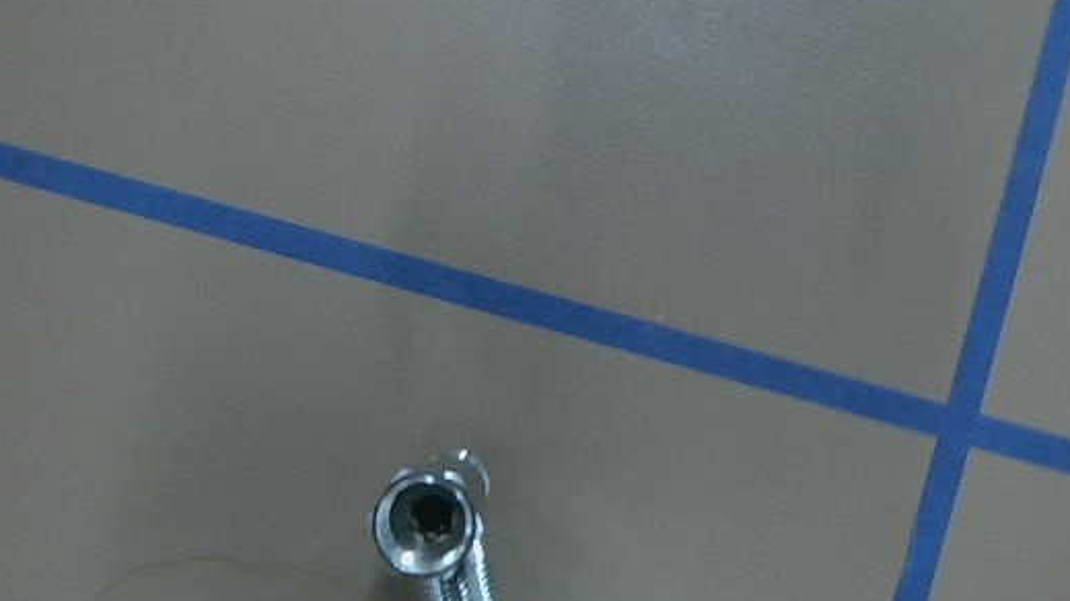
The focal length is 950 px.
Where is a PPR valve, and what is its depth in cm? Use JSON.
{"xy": [426, 521], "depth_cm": 23.3}
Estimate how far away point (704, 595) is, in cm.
27.9
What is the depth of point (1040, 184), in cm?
28.3
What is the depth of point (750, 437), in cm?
28.0
